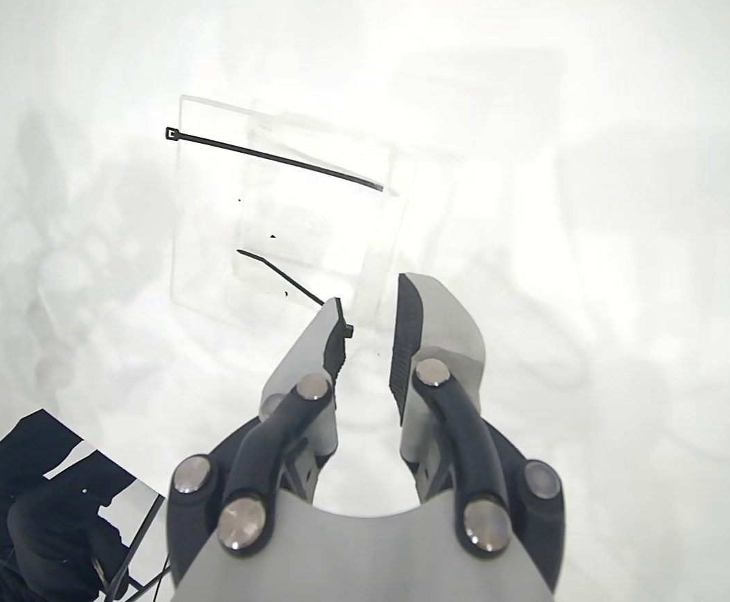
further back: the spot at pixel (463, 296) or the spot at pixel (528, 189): The spot at pixel (463, 296)
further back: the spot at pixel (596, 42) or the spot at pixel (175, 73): The spot at pixel (175, 73)
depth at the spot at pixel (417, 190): 15.4 centimeters
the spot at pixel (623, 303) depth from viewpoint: 14.2 centimeters
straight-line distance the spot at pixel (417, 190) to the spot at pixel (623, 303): 10.8 centimeters
